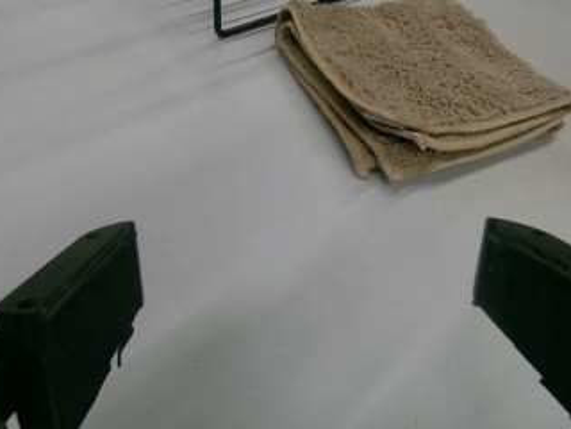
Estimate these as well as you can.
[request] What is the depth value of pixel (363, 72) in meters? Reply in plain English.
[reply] Close to 0.206 metres.
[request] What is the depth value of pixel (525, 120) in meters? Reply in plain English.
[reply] Close to 0.202 metres.
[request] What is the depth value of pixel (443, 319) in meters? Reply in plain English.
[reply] Close to 0.147 metres.
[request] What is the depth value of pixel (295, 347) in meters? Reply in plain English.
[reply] Close to 0.133 metres.
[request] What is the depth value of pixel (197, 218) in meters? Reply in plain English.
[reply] Close to 0.158 metres.
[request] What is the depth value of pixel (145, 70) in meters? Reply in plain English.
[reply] Close to 0.211 metres.
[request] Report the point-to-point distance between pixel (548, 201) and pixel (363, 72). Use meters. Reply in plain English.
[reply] Best guess: 0.110 metres.
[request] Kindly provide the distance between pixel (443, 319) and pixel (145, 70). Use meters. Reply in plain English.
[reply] Around 0.192 metres, point to point.
